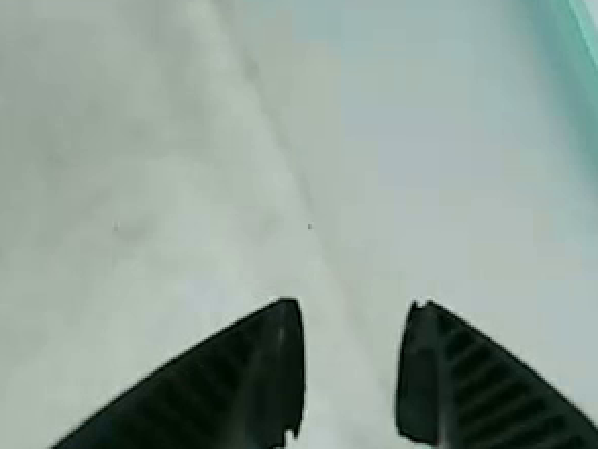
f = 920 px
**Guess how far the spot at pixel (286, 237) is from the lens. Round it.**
Depth: 27 cm.

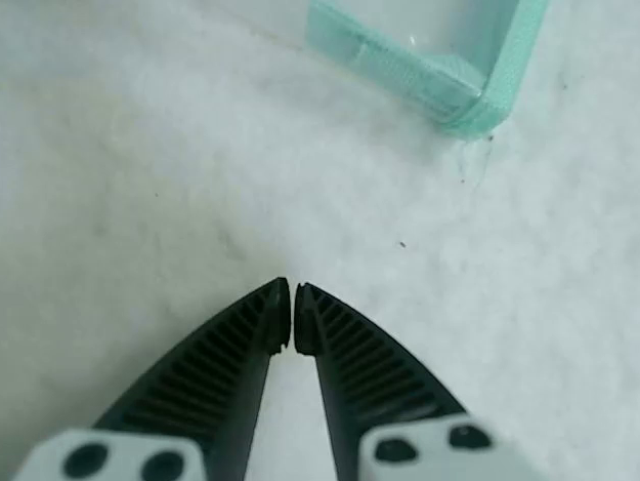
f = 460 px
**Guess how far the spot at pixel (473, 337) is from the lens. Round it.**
Depth: 18 cm.

